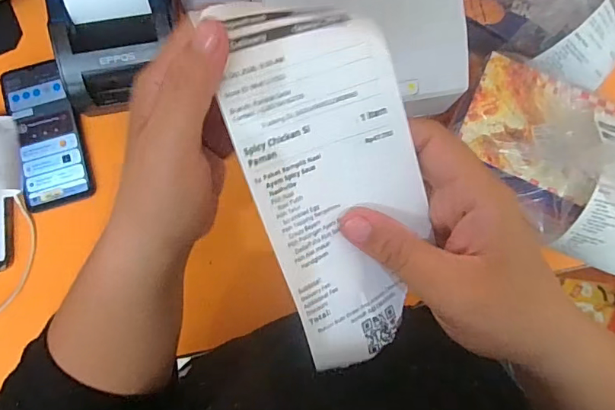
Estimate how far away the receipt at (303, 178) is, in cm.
21.0
